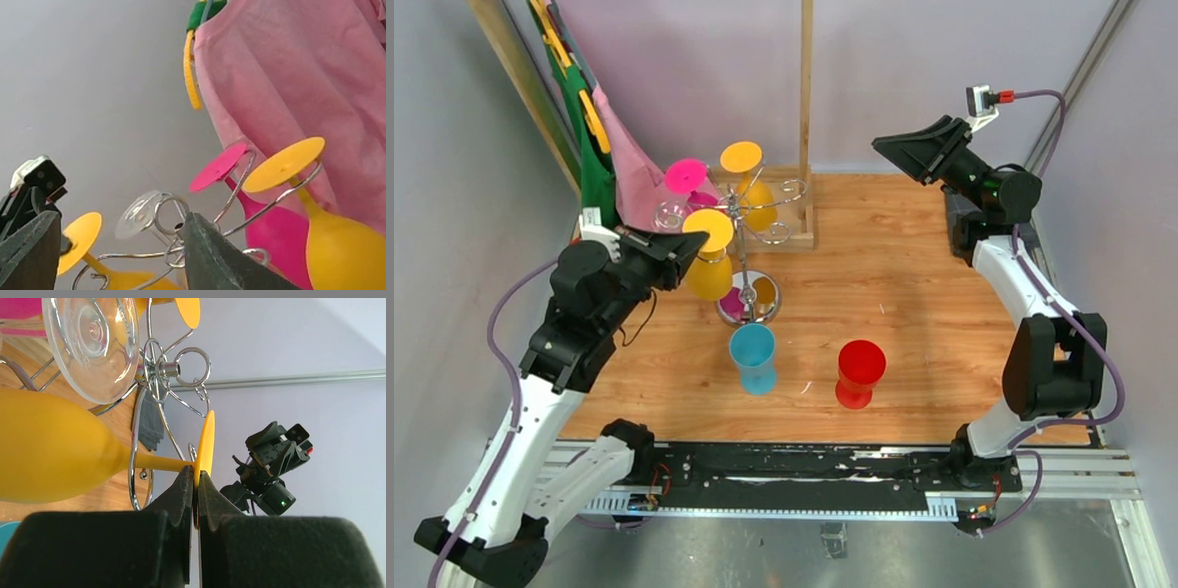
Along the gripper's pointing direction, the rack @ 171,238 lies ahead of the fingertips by 5.3in.
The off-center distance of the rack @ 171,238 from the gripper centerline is 1.4in to the right.
